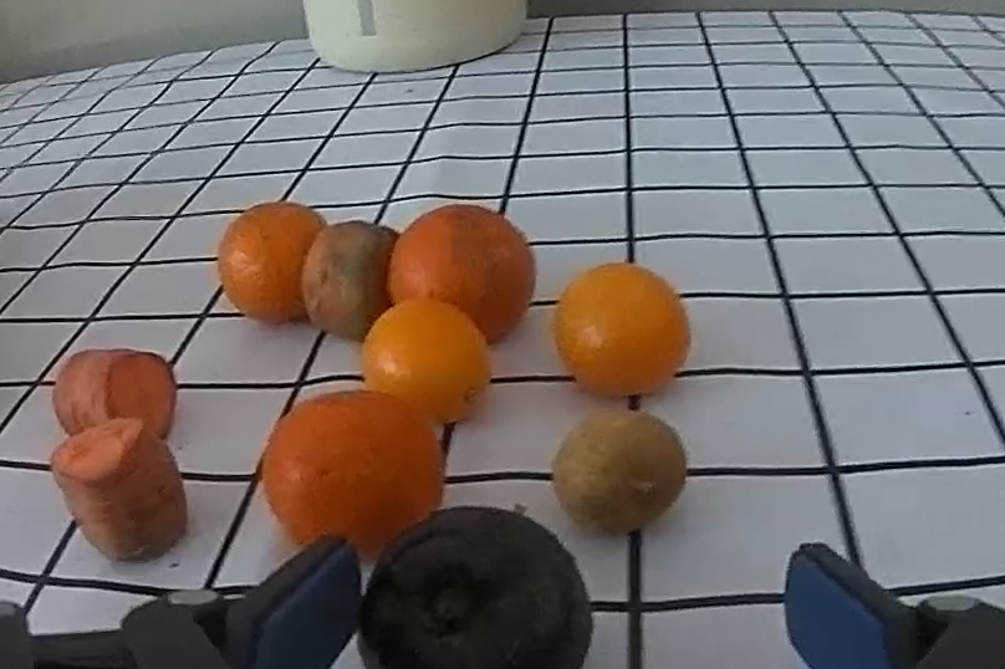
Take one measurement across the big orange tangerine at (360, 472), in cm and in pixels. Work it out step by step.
Physical span: about 4.0 cm
Endpoints: (262, 455), (442, 487)
Apparent span = sqrt((442 - 262)^2 + (487 - 455)^2) = 183 px
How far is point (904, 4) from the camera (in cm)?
58.7
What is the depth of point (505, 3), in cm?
50.9
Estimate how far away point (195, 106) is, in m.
0.50
